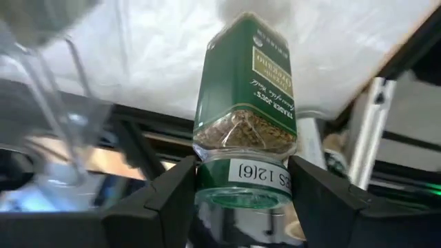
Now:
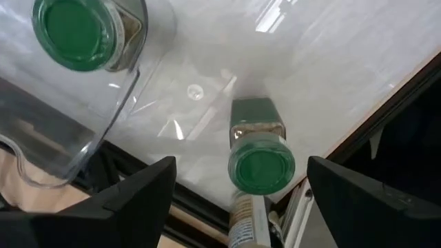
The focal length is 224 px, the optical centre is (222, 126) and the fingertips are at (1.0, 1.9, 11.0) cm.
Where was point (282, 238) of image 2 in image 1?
[346, 165]
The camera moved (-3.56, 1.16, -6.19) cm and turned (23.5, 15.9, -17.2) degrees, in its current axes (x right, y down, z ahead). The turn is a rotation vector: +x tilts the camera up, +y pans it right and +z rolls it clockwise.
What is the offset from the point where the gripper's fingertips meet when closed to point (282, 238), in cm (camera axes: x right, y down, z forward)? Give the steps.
Same point in image 1: (346, 165)
Lens distortion: small
Without the rotation = (346, 165) rotated by (-23.5, -15.9, 17.2) degrees = (258, 294)
Shift in y = 294 - 238 = 56 px
Pixels from centre = 294 - 126 = 168 px
Depth = (focal length · move down - pixels from centre · move ahead) / shift = (224 · 1.16 - 168 · (-6.19)) / 56 = (259.84 - (-1039.92)) / 56 = 1299.76 / 56 = 23.2 cm
Right of the camera = (x - centre x) · depth / focal length = (282 - 222) · 23.2 / 224 = 6.2 cm
Down from the camera = (y - centre y) · depth / focal length = (238 - 126) · 23.2 / 224 = 11.6 cm
Offset = (right, down, depth) - fingertips = (6.2, 11.6, 23.2) - (1.0, 1.9, 11.0) = (5.2, 9.7, 12.2) cm
Between the fingers? no
